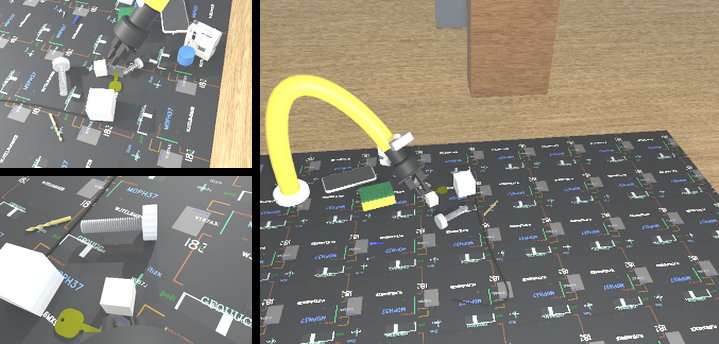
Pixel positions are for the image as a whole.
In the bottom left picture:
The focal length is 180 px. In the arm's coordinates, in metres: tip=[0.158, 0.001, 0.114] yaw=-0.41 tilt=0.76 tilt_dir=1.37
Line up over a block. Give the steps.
Block: at (118, 296)
Spot straight below the gripper: (126, 331)
Offset right in the picture ≈ -0.003 m
Offset up in the picture ≈ 0.024 m
Picture right, in the arm's axes = (cos(yaw), sin(yaw)) = (cos(-0.41), sin(-0.41)) = (0.917, -0.399)
Picture up, in the arm's axes = (-sin(yaw), cos(yaw)) = (0.399, 0.917)
Move = offset right × picture right + offset up × picture up = -0.003 × (0.917, -0.399) + 0.024 × (0.399, 0.917) = (0.007, 0.023) m
Target = tip + move = (0.158, 0.001) + (0.007, 0.023) = (0.165, 0.024) m
Length of the move = √(0.007² + 0.023²) = 0.024 m
Lined up already (within 0.02 m)? 0.024 ≥ 0.02, so no
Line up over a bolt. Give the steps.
Bolt: at (126, 224)
Spot straight below the gripper: (126, 331)
Offset right in the picture ≈ 0.008 m
Offset up in the picture ≈ 0.110 m
Picture right, in the arm's axes = (cos(yaw), sin(yaw)) = (cos(-0.41), sin(-0.41)) = (0.917, -0.399)
Picture up, in the arm's axes = (-sin(yaw), cos(yaw)) = (0.399, 0.917)
Move = offset right × picture right + offset up × picture up = 0.008 × (0.917, -0.399) + 0.110 × (0.399, 0.917) = (0.051, 0.098) m
Target = tip + move = (0.158, 0.001) + (0.051, 0.098) = (0.209, 0.099) m
Length of the move = √(0.051² + 0.098²) = 0.110 m
Lined up already (within 0.02 m)? 0.110 ≥ 0.02, so no
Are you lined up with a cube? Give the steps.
Cube: at (22, 278)
Spot straight below the gripper: (126, 331)
Offset right in the picture ≈ -0.083 m
Offset up in the picture ≈ 0.037 m
Picture right, in the arm's axes = (cos(yaw), sin(yaw)) = (cos(-0.41), sin(-0.41)) = (0.917, -0.399)
Picture up, in the arm's axes = (-sin(yaw), cos(yaw)) = (0.399, 0.917)
Move = offset right × picture right + offset up × picture up = -0.083 × (0.917, -0.399) + 0.037 × (0.399, 0.917) = (-0.061, 0.067) m
Target = tip + move = (0.158, 0.001) + (-0.061, 0.067) = (0.097, 0.068) m
Length of the move = √((-0.061)² + 0.067²) = 0.091 m
Lined up (within 0.02 m)? 0.091 ≥ 0.02, so no
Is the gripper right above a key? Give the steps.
Key: at (72, 323)
Spot straight below the gripper: (126, 331)
Offset right in the picture ≈ -0.052 m
Offset up in the picture ≈ 0.009 m
Picture right, in the arm's axes = (cos(yaw), sin(yaw)) = (cos(-0.41), sin(-0.41)) = (0.917, -0.399)
Picture up, in the arm's axes = (-sin(yaw), cos(yaw)) = (0.399, 0.917)
Move = offset right × picture right + offset up × picture up = -0.052 × (0.917, -0.399) + 0.009 × (0.399, 0.917) = (-0.044, 0.029) m
Target = tip + move = (0.158, 0.001) + (-0.044, 0.029) = (0.114, 0.030) m
Length of the move = √((-0.044)² + 0.029²) = 0.053 m
Lined up (within 0.02 m)? 0.053 ≥ 0.02, so no
